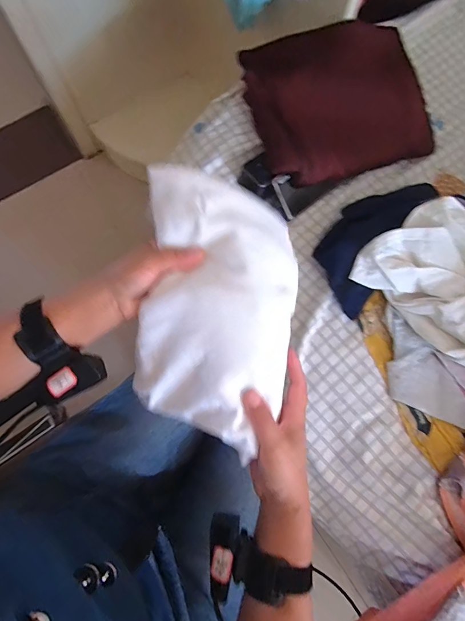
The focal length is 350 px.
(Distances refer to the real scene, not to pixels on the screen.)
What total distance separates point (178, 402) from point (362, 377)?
298mm

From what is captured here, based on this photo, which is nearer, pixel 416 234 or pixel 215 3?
pixel 416 234

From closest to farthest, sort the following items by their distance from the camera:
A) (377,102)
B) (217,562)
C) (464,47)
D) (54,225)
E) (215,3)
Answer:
(217,562)
(377,102)
(464,47)
(215,3)
(54,225)

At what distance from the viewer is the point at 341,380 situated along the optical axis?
1.722ft

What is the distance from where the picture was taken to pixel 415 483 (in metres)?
0.47

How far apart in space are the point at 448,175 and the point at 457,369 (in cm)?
35.3

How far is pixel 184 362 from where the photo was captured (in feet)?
1.15

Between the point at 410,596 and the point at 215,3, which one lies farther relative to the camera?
the point at 215,3

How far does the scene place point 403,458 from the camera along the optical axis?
49.4 cm

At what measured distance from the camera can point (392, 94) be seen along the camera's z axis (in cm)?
53.7

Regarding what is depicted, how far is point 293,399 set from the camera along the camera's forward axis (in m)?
0.36

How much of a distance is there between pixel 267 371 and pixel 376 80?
0.48 meters

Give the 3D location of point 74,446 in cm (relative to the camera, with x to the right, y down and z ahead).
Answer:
(-22.4, 19.2, 49.5)

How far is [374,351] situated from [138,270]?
0.38 m

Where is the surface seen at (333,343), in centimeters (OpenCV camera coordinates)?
(15.6, 5.2, 53.9)

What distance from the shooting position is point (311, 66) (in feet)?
1.76

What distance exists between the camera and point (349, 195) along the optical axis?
0.61m

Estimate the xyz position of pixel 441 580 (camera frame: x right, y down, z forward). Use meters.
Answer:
(0.257, 0.331, 0.428)

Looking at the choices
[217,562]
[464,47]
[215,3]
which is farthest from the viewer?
[215,3]

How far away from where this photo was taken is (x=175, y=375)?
35.8 centimetres

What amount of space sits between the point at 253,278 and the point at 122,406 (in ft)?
1.00

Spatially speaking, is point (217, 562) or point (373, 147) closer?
point (217, 562)

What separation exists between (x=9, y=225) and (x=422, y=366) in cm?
137.8
